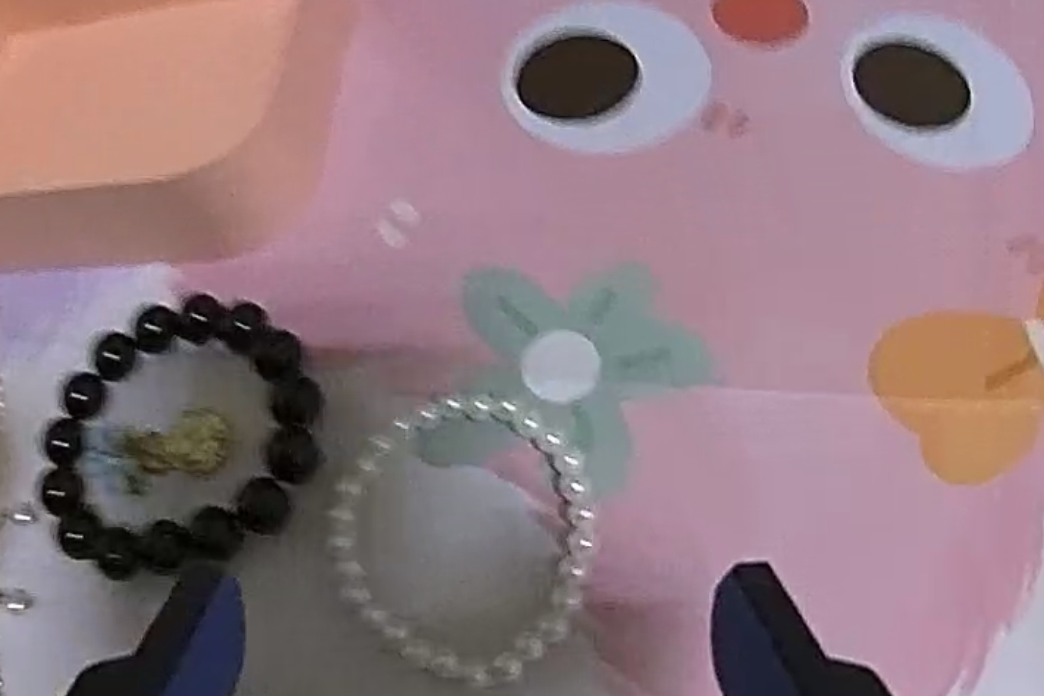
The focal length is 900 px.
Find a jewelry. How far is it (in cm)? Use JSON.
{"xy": [576, 546], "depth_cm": 21.4}
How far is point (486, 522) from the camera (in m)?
0.225
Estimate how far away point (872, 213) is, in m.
0.244
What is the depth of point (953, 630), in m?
0.190
